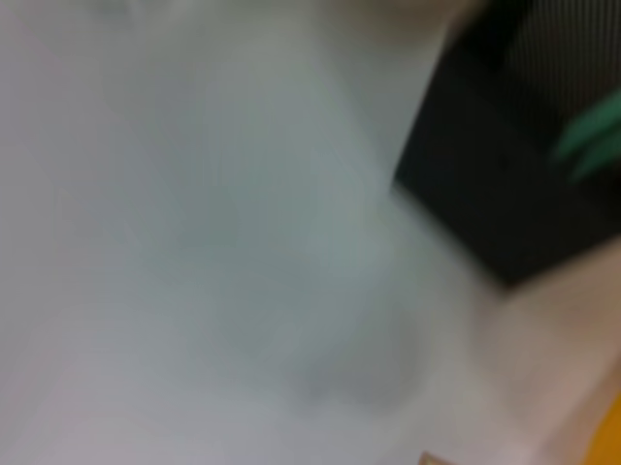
Please report the distance between the lens and the point at 181,278.
Answer:
0.258 m, roughly.
Depth estimate for the point at 524,350, please.
Answer:
It's roughly 0.254 m from the lens.
Which is nearer in depth, the point at 484,117 or the point at 32,78?
Answer:
The point at 484,117 is closer.
How far away does the point at 484,86 sit from the point where this was shot?
Answer:
Its depth is about 0.159 m.
What is the direct line distance between the point at 421,421 and the point at 484,86?
Answer:
That's roughly 0.148 m.
